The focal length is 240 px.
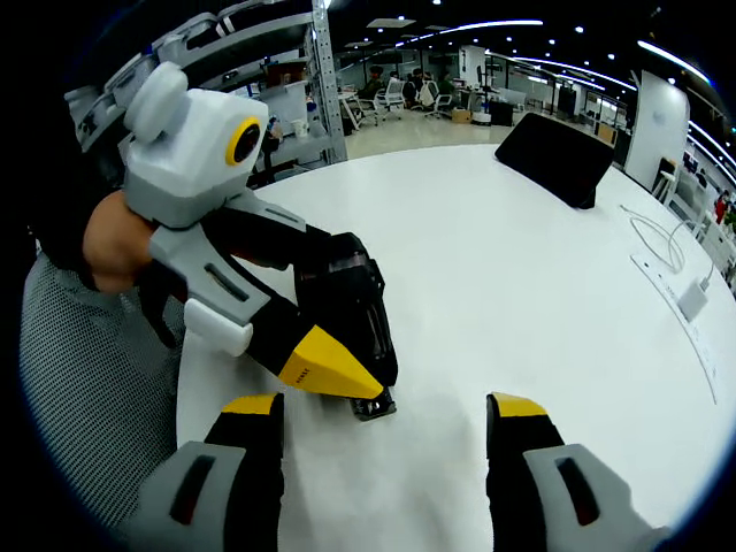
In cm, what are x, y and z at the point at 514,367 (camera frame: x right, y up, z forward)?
(10.0, -6.1, 15.0)

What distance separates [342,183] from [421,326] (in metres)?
0.29

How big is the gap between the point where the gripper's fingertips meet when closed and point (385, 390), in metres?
0.01

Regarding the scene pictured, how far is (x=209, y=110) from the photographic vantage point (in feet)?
0.20

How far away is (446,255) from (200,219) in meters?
0.21

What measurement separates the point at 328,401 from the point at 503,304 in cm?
15.8

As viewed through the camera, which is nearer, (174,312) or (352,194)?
(174,312)

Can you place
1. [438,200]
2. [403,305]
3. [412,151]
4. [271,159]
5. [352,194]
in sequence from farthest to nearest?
1. [271,159]
2. [412,151]
3. [352,194]
4. [438,200]
5. [403,305]

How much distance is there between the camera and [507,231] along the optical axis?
0.25 metres

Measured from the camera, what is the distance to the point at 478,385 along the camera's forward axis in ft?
0.48

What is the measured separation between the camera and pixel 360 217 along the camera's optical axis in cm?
29.6

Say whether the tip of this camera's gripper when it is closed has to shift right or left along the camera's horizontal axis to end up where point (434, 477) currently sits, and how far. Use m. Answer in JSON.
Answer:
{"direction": "right", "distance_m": 0.030}

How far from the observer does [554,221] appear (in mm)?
261

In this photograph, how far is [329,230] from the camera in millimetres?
285

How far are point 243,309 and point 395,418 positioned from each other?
0.11 meters

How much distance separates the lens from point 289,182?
420 mm

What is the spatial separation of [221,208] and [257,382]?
13.0 centimetres

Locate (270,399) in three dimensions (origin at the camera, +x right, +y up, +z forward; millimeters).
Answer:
(-46, -51, 91)

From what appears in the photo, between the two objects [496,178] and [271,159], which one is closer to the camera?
[496,178]

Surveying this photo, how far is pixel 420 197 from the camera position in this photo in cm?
31.7

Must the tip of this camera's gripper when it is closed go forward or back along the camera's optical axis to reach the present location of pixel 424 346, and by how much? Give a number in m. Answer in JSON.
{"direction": "forward", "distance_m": 0.046}

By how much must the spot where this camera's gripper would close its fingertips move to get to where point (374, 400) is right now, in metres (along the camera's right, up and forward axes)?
(-0.006, -0.010, 0.011)

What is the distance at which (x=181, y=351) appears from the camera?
189mm

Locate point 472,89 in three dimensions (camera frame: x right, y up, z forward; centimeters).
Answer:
(188.5, 384.8, 343.1)

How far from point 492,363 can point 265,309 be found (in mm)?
150

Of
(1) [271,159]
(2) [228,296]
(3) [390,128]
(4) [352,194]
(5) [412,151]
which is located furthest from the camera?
(3) [390,128]

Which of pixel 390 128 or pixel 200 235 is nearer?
pixel 200 235
